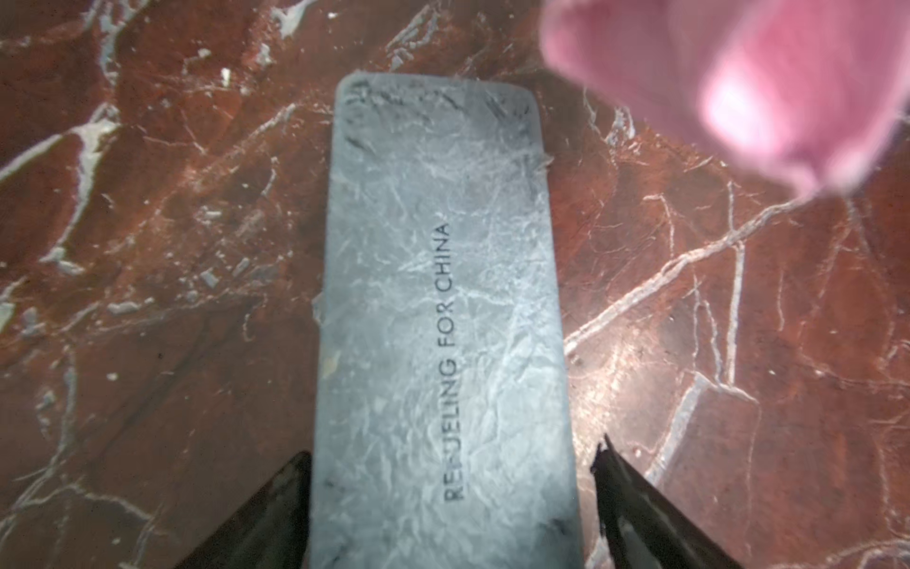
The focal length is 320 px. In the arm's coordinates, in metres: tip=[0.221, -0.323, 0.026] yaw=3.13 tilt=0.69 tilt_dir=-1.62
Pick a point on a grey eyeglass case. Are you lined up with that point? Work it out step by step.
Grey eyeglass case: at (442, 296)
Going straight down, the gripper lands at: (454, 462)
Offset right in the image ≈ -0.004 m
Offset up in the image ≈ 0.044 m
Image right, in the arm's axes = (cos(yaw), sin(yaw)) = (cos(3.13), sin(3.13)) = (-1.000, 0.012)
Image up, in the arm's axes = (-sin(yaw), cos(yaw)) = (-0.012, -1.000)
Move = offset right × image right + offset up × image up = -0.004 × (-1.000, 0.012) + 0.044 × (-0.012, -1.000) = (0.003, -0.044) m
New position = tip + move = (0.221, -0.323) + (0.003, -0.044) = (0.224, -0.367) m
Length of the move = √(0.003² + (-0.044)²) = 0.044 m
Lined up (within 0.02 m)? 0.044 ≥ 0.02, so no
